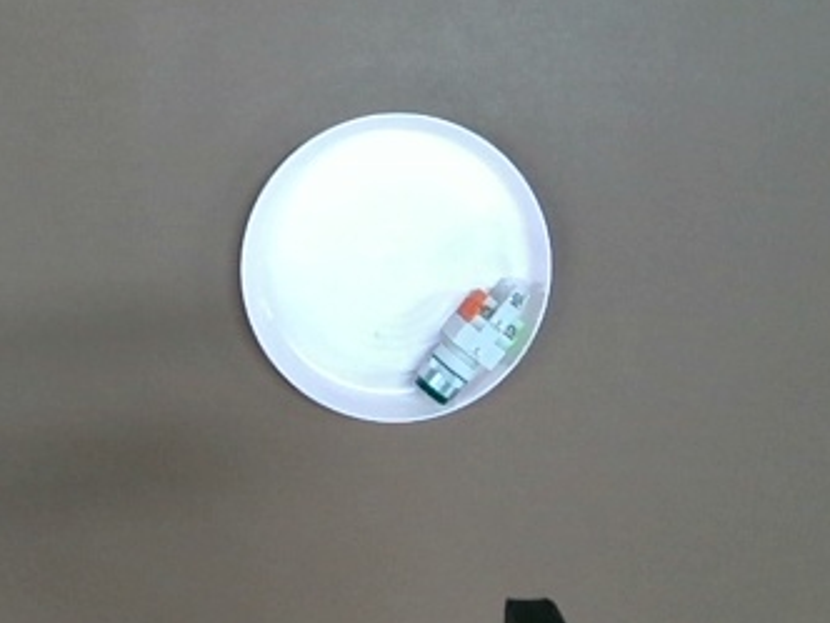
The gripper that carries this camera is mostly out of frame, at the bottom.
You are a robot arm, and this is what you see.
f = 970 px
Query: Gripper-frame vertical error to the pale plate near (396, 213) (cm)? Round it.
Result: 4cm up
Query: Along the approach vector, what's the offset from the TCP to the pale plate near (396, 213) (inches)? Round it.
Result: 17in
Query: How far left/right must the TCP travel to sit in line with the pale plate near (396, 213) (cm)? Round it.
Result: 8cm to the right
